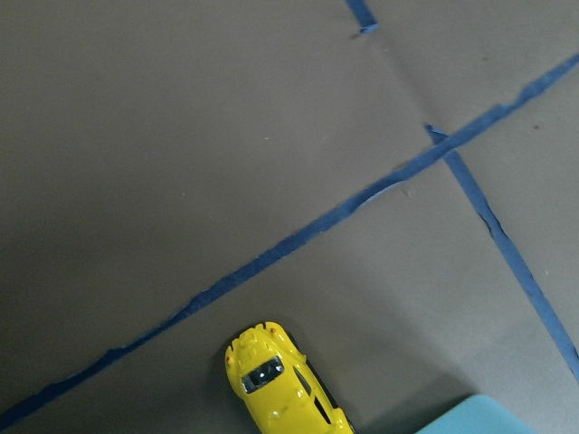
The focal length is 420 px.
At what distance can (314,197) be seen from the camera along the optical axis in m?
0.270

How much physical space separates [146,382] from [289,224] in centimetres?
14.0

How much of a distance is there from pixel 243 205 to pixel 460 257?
0.481 feet

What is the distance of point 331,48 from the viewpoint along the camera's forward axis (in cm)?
26.4

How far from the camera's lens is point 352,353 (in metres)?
0.277

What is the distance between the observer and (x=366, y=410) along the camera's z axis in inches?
11.00

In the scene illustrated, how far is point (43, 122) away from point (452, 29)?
0.265 metres

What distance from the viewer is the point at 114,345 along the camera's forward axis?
272 mm

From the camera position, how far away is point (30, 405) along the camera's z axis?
27.2 centimetres

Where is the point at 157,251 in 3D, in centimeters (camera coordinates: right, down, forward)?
(-8.5, 2.3, 26.9)

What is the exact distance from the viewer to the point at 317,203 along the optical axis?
0.270 meters

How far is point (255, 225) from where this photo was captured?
270 mm

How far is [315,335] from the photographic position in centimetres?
27.6

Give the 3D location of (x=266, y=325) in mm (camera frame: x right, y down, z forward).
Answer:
(-15, 69, 262)

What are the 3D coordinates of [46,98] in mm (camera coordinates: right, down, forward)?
(-153, -74, 262)

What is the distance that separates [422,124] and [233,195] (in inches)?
5.12

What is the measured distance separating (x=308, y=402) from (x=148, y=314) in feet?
0.379

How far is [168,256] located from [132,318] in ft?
0.155
